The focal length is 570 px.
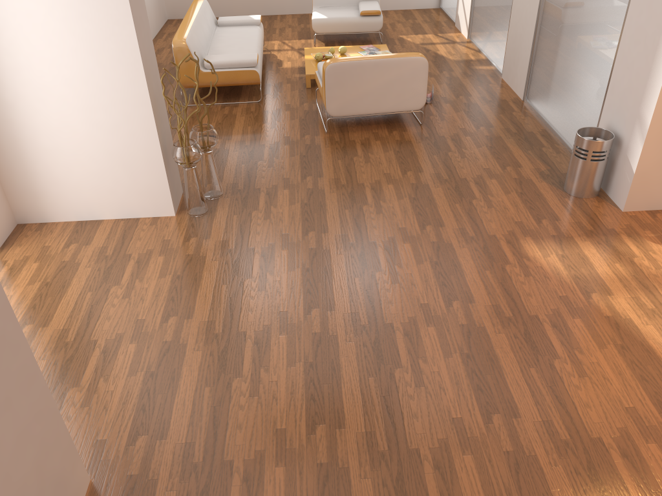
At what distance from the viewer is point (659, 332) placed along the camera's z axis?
3024mm

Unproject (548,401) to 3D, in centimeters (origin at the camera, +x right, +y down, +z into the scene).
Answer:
(101, 72, 267)

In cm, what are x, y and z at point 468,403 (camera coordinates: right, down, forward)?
(64, 73, 268)

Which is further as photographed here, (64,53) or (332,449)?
(64,53)

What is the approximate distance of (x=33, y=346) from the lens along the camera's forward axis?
3065 mm

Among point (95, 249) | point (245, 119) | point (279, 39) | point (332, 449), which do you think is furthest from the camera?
point (279, 39)

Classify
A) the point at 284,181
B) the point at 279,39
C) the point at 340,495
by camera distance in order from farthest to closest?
the point at 279,39, the point at 284,181, the point at 340,495

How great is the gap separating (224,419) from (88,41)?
2356mm

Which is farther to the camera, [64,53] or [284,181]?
[284,181]

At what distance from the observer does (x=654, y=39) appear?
11.6 ft

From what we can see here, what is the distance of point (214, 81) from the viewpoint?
5758mm

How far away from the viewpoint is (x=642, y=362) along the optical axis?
112 inches

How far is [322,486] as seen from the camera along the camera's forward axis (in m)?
2.35

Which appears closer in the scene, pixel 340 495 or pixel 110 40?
pixel 340 495

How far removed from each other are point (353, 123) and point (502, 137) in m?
1.36

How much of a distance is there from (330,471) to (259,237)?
1838mm

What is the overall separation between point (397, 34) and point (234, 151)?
3992 millimetres

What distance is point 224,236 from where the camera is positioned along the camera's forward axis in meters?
3.88

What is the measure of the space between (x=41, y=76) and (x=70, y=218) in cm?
103

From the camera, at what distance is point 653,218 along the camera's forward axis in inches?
154

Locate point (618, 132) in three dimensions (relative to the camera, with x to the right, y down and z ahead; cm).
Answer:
(201, -81, 401)

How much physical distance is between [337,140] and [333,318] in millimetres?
2347

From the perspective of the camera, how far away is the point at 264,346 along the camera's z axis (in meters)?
3.02
